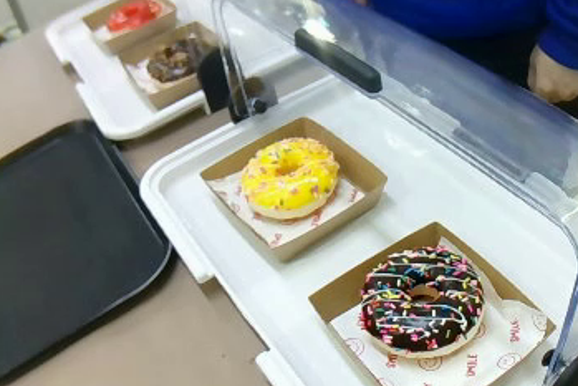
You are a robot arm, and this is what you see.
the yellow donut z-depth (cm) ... 55.2
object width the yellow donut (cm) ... 9.0
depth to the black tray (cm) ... 58.2
